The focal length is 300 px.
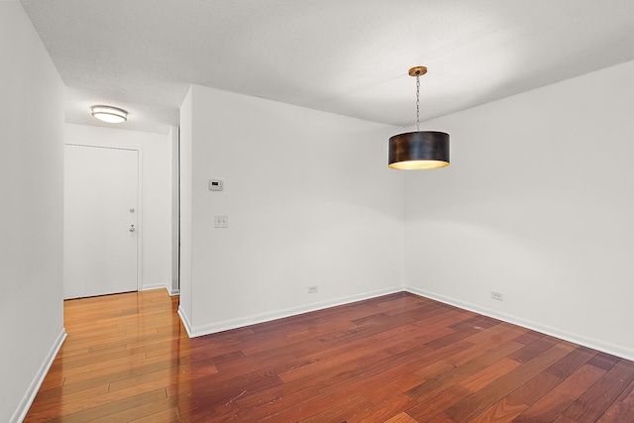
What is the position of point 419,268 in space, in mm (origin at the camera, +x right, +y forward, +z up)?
(1544, 4547, -865)

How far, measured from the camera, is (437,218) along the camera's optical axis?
428 centimetres

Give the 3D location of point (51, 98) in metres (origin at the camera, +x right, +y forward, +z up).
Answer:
(-2.29, 2.61, 0.97)

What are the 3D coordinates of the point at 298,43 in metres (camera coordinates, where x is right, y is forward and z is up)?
(-0.14, 2.34, 1.30)

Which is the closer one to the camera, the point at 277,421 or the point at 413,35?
the point at 277,421

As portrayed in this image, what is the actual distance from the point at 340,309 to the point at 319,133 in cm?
232

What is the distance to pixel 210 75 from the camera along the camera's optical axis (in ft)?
9.55

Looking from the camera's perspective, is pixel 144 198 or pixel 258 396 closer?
pixel 258 396

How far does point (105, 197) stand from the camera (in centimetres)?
461

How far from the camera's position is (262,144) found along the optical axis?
11.5 feet

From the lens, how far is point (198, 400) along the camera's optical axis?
204cm

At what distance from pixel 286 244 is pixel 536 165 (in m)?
2.88

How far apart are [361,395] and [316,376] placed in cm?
39

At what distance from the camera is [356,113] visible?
4086 mm

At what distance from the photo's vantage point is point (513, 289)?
340cm

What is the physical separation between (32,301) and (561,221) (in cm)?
457

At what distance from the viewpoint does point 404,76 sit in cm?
293

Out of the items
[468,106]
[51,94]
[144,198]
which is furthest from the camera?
[144,198]

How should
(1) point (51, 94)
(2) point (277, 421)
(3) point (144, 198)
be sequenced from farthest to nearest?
(3) point (144, 198)
(1) point (51, 94)
(2) point (277, 421)

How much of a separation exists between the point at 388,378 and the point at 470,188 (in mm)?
2605

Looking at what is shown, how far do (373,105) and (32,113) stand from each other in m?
3.23

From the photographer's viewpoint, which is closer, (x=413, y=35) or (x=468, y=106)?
(x=413, y=35)

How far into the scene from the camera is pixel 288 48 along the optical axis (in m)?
2.42
